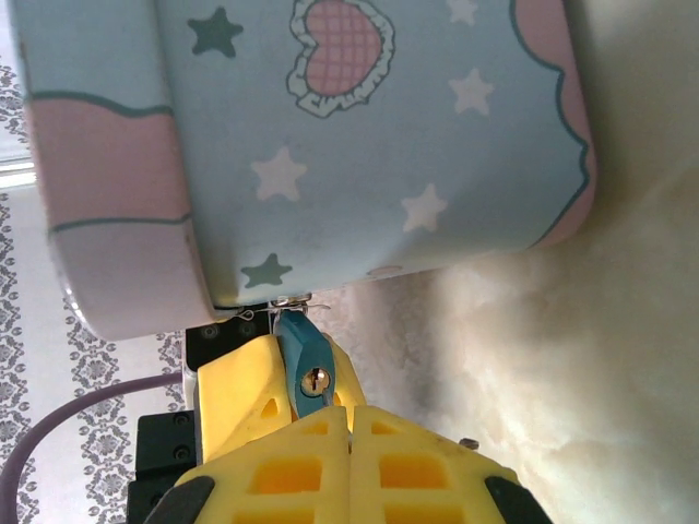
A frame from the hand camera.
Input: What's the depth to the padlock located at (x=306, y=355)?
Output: 11.8 cm
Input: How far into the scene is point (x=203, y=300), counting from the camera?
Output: 6.6 cm
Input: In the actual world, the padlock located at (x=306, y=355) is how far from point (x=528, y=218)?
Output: 7.1 cm
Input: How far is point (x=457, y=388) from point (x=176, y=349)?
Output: 67.4 cm
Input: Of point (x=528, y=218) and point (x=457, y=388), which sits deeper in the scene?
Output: Point (x=457, y=388)
